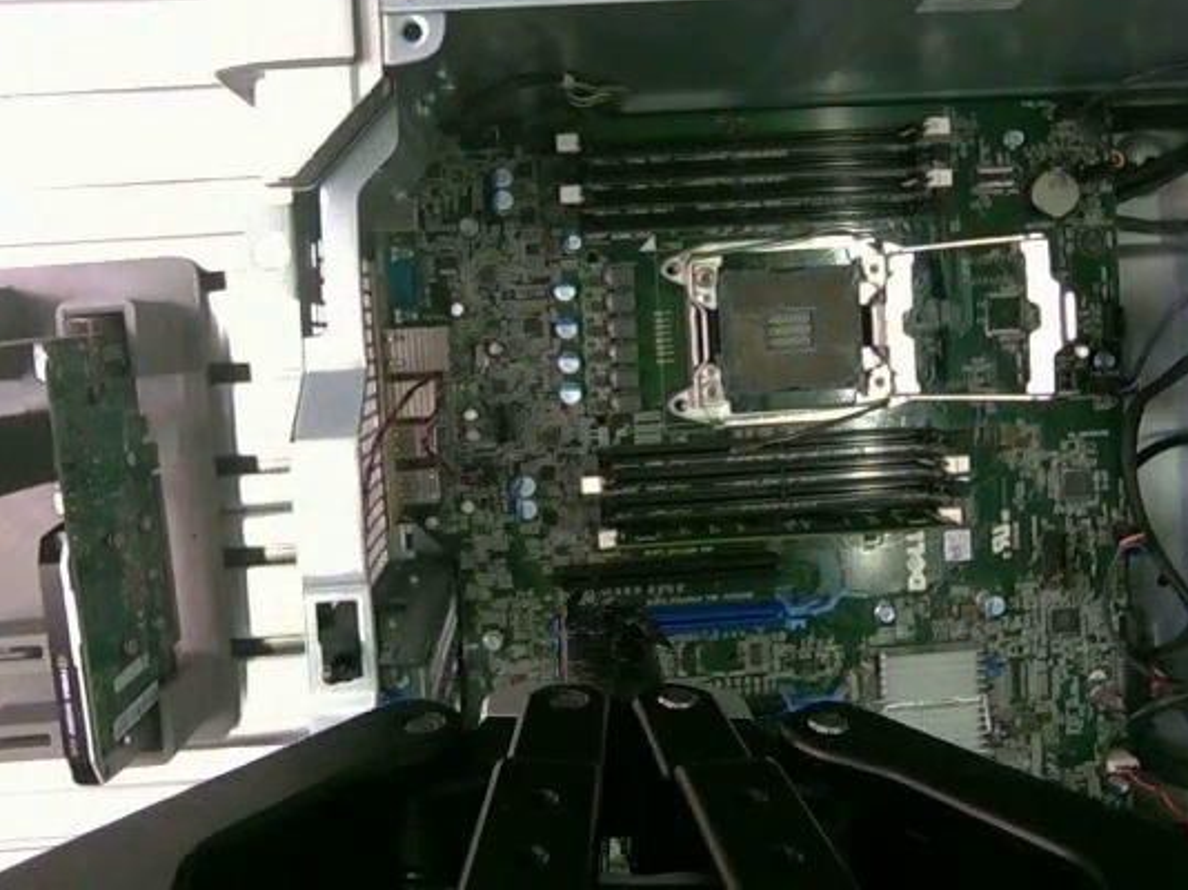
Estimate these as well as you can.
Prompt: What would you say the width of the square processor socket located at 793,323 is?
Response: about 5.9 centimetres

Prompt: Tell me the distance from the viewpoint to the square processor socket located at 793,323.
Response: about 36.0 centimetres

